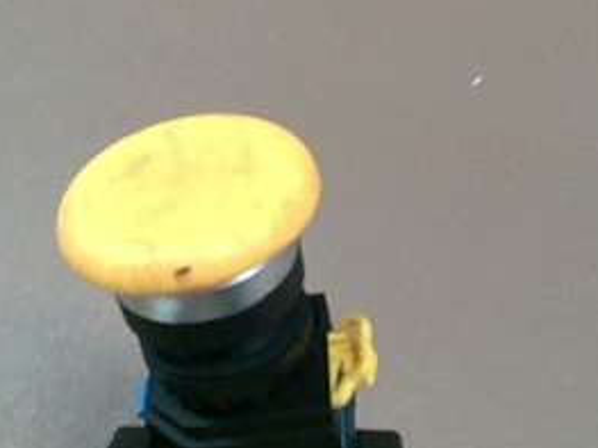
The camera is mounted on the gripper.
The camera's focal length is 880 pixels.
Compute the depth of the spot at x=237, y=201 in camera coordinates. approx. 11.8 centimetres
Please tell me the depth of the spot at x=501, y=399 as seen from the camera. approx. 20.9 centimetres
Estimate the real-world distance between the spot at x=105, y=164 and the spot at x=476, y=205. approx. 13.3 centimetres
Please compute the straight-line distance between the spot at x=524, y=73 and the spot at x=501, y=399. approx. 10.1 centimetres
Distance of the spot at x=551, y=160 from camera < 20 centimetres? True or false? false
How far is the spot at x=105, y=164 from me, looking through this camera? approx. 12.8 centimetres
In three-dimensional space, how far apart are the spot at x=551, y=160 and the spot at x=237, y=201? approx. 14.7 centimetres
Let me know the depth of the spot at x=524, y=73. approx. 25.8 centimetres
